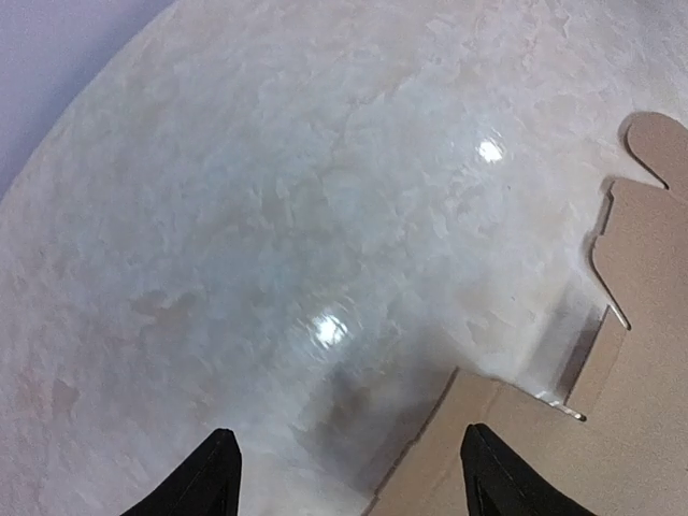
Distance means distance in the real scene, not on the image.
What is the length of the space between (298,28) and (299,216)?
0.478 feet

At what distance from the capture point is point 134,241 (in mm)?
226

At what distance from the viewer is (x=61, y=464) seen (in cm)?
20.7

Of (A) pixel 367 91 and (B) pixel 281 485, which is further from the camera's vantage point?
(A) pixel 367 91

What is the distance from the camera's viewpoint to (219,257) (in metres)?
0.217

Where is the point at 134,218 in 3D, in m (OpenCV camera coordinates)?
(-0.142, -0.027, 0.229)

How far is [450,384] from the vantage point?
0.624 feet

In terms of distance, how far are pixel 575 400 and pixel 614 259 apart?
8.6 cm

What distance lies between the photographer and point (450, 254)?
0.202 metres

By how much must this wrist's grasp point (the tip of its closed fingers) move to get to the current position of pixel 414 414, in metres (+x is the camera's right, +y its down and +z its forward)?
(0.036, 0.032, 0.095)

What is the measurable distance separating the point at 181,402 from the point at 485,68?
28.8 centimetres

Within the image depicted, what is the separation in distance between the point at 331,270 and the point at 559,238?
0.133 meters

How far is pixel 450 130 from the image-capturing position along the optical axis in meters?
0.214

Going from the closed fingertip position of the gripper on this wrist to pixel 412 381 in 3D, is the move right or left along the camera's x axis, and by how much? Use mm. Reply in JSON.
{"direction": "right", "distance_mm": 34}

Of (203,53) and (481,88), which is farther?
(203,53)

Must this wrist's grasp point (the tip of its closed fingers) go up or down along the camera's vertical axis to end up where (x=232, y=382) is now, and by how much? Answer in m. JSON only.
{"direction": "down", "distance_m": 0.020}

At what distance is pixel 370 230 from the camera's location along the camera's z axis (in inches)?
8.23

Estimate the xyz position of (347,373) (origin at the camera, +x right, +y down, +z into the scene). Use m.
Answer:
(0.001, 0.061, 0.197)

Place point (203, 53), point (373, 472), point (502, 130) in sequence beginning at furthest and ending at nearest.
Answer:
point (203, 53)
point (502, 130)
point (373, 472)

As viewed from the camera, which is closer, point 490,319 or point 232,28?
point 490,319

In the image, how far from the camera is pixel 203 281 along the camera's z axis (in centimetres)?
21.6

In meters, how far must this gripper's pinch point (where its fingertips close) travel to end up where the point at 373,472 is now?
0.115

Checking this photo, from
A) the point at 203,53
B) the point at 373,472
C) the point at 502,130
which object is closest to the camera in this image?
the point at 373,472

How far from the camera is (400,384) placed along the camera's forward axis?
0.634ft

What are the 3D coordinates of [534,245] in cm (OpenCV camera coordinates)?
(10.7, -0.7, 19.7)

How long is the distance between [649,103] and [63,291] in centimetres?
45.7

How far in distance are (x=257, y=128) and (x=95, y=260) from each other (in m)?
0.147
